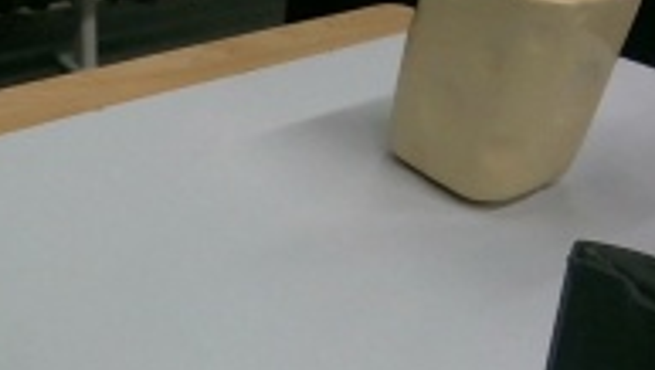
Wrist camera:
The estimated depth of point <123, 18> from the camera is 2.298 metres.
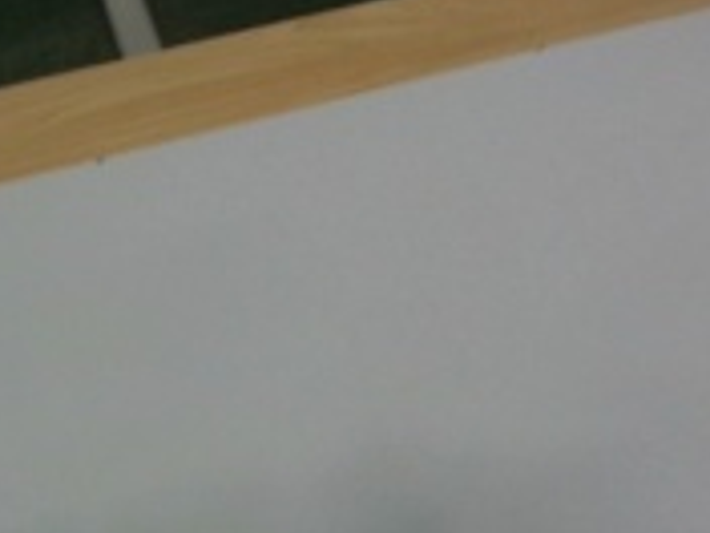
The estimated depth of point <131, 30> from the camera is 1.482 metres.
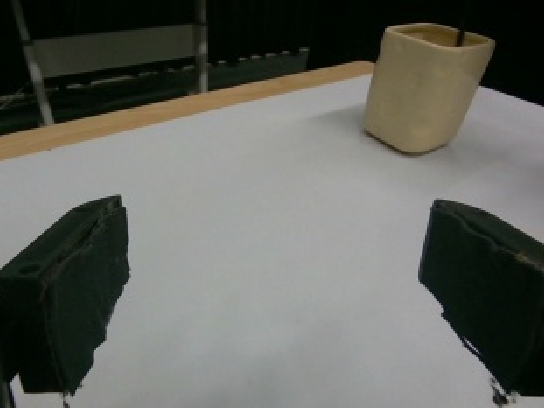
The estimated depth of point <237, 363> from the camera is 0.205 metres.
